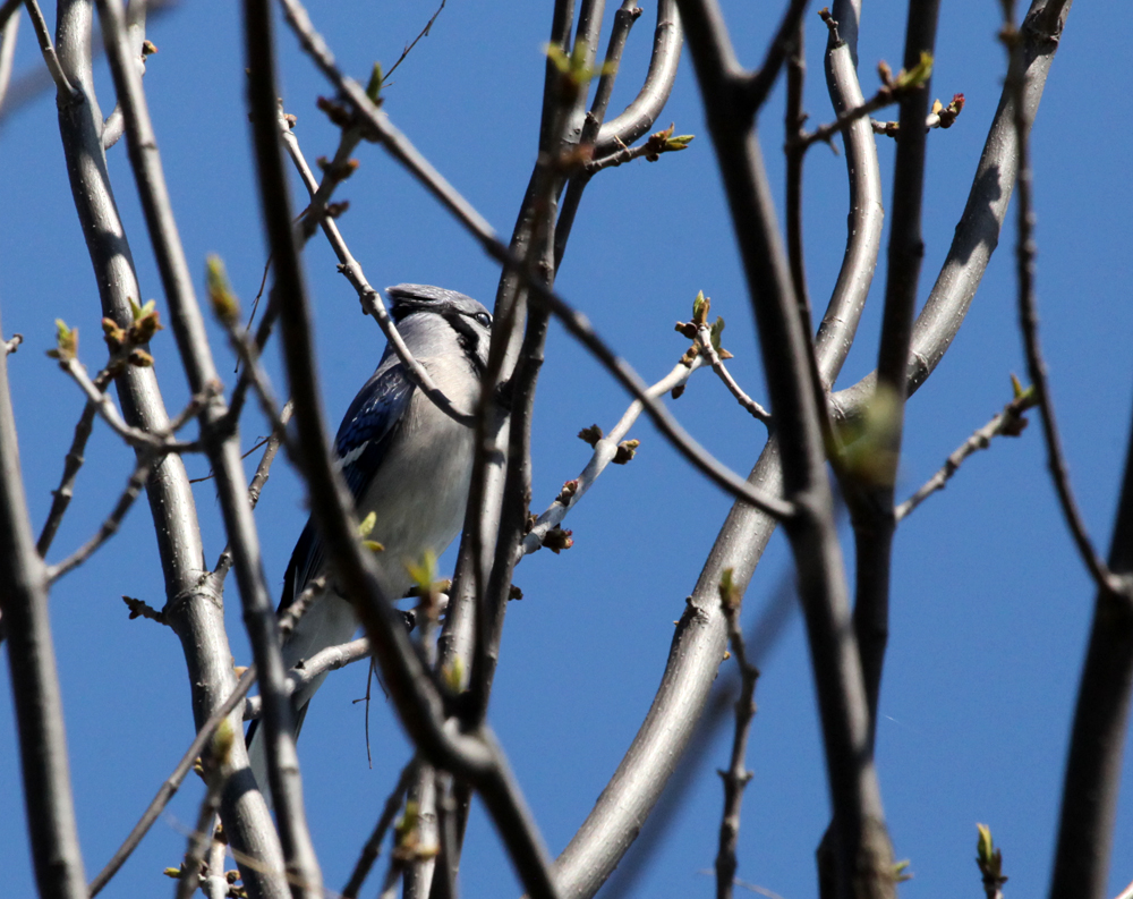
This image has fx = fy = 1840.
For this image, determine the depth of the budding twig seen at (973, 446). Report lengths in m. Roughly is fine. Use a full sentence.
The camera's distance to the budding twig seen at (973, 446) comes out to 0.77 meters.
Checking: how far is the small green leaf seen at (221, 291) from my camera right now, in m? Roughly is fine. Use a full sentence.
The small green leaf seen at (221, 291) sits 0.70 meters from the camera.
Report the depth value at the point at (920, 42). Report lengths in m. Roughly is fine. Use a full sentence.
Along the camera's viewing axis, the point at (920, 42) is 0.76 meters out.
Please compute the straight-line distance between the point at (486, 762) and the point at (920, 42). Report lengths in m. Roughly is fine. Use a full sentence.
The estimated distance from the point at (920, 42) to the point at (486, 762) is 0.34 meters.
